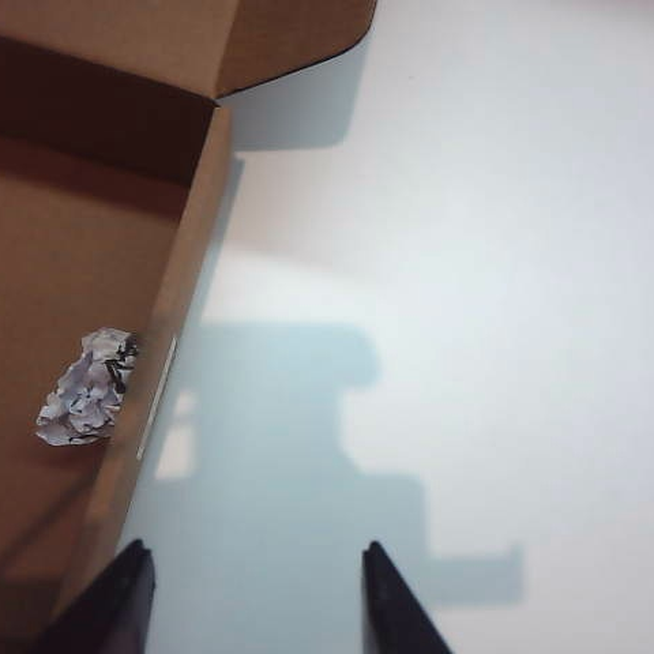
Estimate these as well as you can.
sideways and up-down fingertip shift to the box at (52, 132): 0.101m left; 0.017m up.
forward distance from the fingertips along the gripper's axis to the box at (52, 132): 0.187m.
